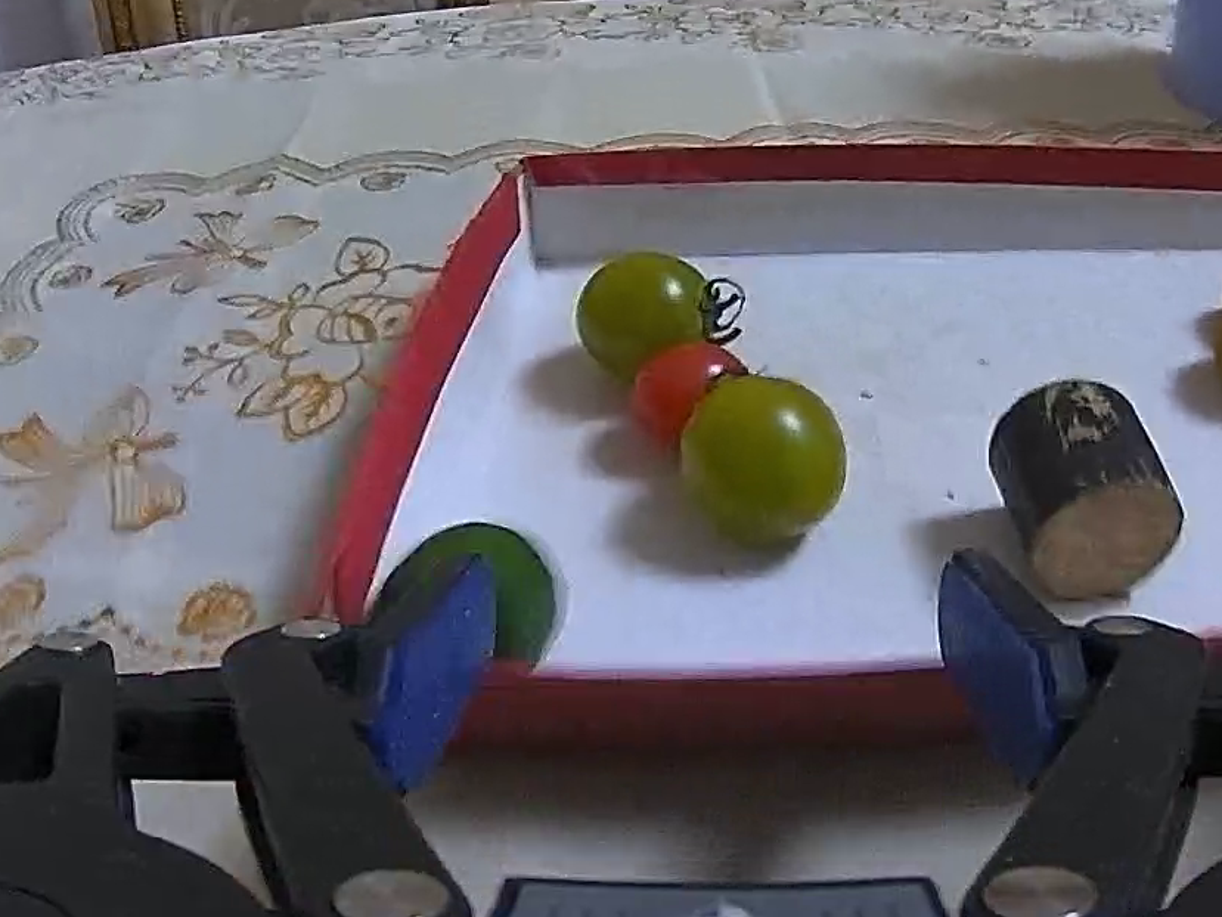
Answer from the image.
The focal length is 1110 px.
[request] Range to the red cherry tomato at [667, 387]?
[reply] Estimated at 10 inches.
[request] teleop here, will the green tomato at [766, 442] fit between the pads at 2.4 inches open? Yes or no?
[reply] Yes.
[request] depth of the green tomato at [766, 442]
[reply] It's roughly 9 inches from the lens.
